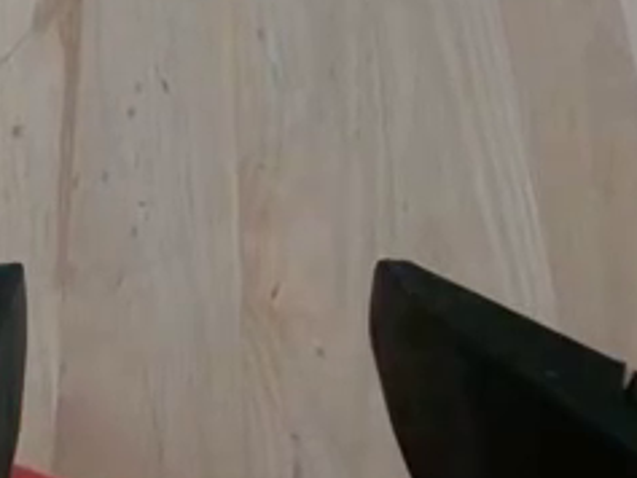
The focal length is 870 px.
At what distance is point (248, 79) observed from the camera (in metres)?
0.25

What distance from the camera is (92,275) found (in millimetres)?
215

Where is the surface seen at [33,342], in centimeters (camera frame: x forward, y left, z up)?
(20.4, 6.8, -2.5)

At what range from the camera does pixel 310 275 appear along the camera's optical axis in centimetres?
24.0

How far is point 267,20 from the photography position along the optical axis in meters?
0.26

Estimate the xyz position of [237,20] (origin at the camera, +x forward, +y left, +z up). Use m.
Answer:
(0.259, 0.024, 0.065)

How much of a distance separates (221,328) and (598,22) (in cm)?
17.5

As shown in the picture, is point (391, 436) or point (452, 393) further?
point (391, 436)

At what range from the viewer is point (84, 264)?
0.21 m

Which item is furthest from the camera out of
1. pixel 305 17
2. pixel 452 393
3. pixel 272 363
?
pixel 305 17

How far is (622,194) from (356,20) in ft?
0.31

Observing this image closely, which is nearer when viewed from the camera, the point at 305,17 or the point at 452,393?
the point at 452,393

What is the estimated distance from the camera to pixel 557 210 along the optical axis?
0.28 metres

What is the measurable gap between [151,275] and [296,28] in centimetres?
9.3

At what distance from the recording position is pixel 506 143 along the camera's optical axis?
281 millimetres

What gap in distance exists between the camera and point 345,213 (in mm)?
251

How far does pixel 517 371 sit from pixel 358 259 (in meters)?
0.17

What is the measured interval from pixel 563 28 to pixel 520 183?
0.213ft

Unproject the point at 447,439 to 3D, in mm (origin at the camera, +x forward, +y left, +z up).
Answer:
(94, -12, -20)

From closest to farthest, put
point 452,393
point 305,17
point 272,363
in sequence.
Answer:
point 452,393 < point 272,363 < point 305,17

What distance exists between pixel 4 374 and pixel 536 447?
0.164ft

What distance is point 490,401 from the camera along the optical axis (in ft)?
0.28
